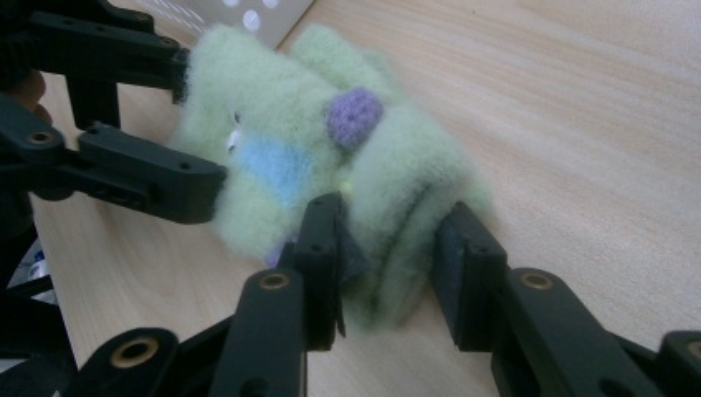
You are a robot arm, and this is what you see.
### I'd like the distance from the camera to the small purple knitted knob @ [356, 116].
about 86 millimeters

